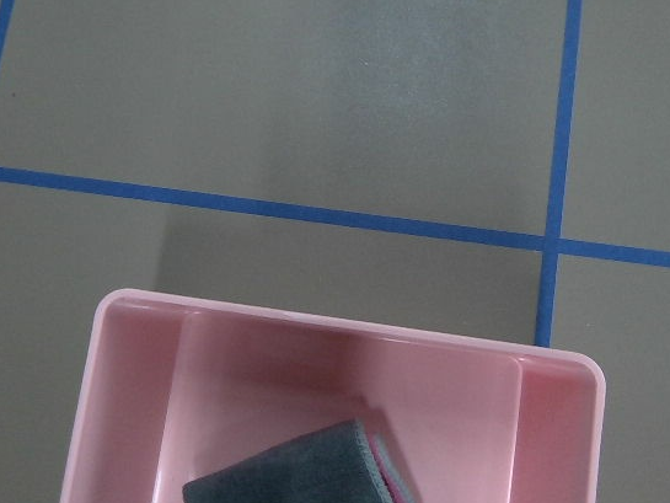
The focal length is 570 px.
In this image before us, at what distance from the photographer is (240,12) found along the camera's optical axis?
40.2cm

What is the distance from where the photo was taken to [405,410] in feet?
1.209

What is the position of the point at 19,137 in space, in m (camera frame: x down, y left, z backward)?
(-0.081, 0.223, -0.404)

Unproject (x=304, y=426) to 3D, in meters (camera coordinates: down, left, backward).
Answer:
(0.113, 0.020, -0.372)

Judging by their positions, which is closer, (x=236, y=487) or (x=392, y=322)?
(x=236, y=487)

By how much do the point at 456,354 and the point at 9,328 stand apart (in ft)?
0.987

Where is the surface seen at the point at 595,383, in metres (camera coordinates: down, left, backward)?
(0.061, -0.122, -0.264)

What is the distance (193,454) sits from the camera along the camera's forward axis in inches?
14.70

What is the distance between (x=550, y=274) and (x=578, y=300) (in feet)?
0.080

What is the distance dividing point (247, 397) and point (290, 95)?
0.207 m

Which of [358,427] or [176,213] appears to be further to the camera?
[176,213]

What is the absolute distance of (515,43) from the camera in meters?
0.387

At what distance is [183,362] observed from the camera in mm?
379

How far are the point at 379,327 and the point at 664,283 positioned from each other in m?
0.215

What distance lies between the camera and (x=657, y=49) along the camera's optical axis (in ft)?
1.248

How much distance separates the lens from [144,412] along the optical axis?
1.129 ft

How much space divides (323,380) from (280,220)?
0.110 m

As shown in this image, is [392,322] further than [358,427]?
Yes

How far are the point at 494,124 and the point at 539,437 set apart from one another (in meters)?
0.202

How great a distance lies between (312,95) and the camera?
0.393 metres

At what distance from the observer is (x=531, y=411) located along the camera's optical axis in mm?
348
